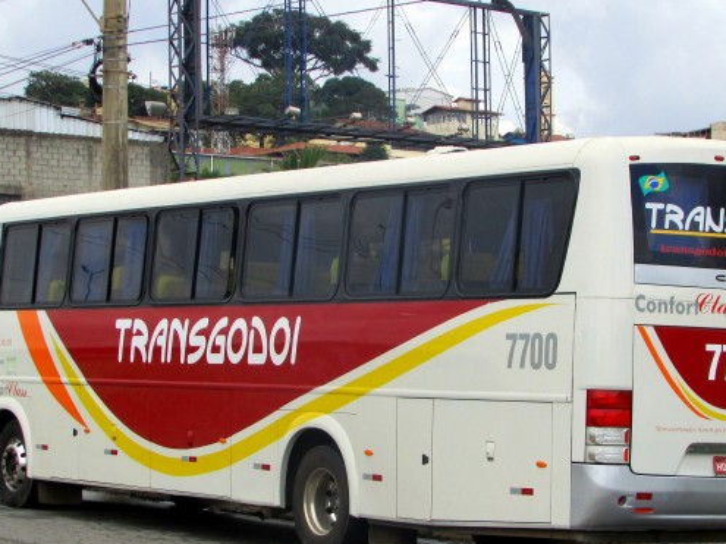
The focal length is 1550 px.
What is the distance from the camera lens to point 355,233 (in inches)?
518

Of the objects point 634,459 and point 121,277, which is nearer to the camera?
point 634,459

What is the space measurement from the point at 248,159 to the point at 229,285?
157 ft

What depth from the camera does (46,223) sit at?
1746cm

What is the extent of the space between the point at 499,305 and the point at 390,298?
1.33 m

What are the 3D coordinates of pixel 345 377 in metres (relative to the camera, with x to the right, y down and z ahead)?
(-0.15, 0.89, 13.00)

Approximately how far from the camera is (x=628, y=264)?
10930mm

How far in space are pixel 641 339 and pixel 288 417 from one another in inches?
151

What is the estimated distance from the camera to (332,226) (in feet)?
44.1

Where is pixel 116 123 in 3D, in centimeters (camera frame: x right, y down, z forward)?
(-349, -210, 2208)

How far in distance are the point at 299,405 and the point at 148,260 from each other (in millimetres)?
3041

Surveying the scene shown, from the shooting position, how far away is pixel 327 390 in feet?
43.3

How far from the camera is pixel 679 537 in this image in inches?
444

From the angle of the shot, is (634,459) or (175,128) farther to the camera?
(175,128)

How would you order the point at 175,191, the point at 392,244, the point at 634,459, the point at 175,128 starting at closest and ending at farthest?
the point at 634,459
the point at 392,244
the point at 175,191
the point at 175,128

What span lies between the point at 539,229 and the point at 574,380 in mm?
1214

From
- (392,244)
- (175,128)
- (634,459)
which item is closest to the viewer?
(634,459)

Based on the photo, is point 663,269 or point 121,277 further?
point 121,277

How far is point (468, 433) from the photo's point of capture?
38.3ft

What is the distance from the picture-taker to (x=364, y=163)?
13.5 m

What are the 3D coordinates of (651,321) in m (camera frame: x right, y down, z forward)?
(2.05, 0.35, 10.97)

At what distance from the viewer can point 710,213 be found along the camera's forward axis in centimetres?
1131

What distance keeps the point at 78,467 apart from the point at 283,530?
2294mm
